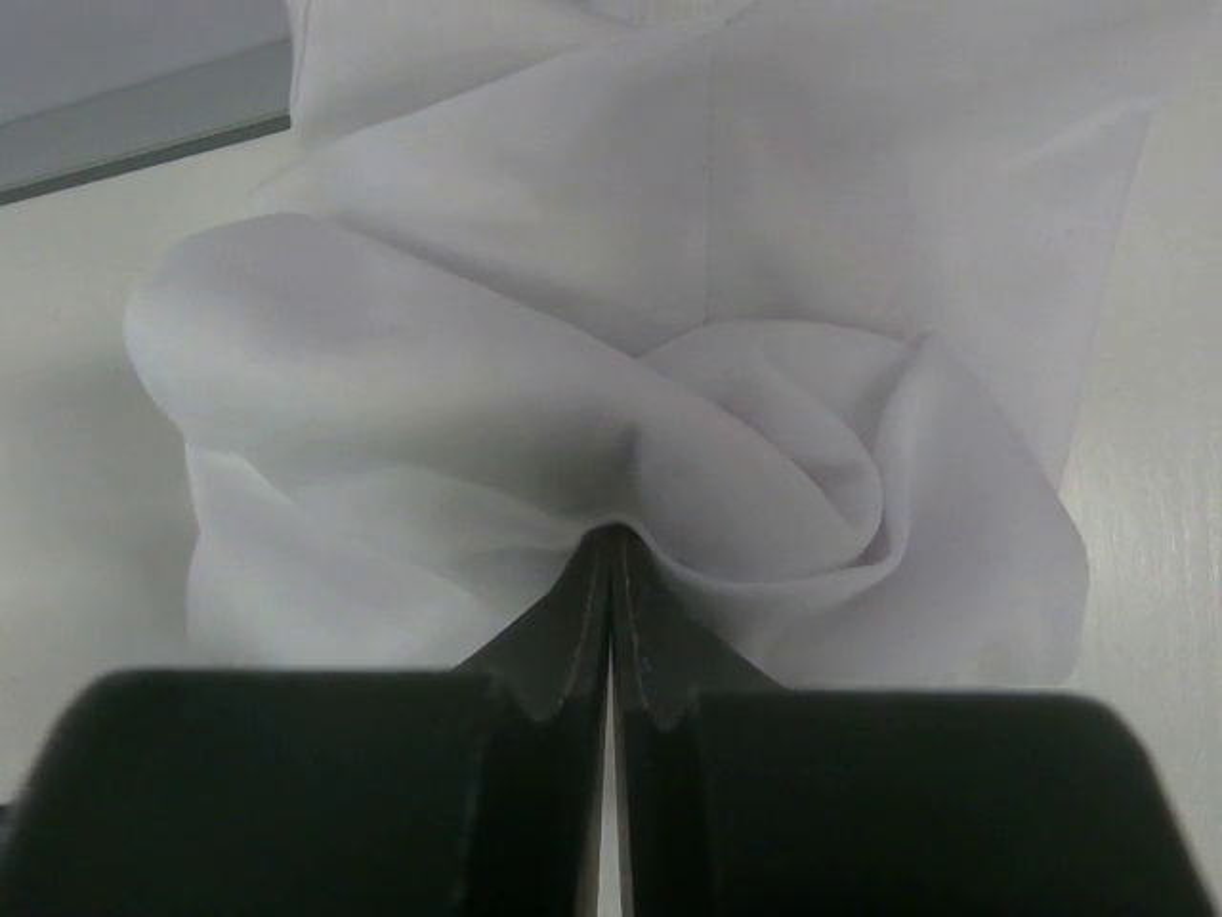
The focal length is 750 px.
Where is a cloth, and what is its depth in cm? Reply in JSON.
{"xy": [739, 285], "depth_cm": 18.9}
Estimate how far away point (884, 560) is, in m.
0.174
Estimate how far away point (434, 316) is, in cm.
16.8
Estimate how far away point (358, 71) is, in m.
0.197
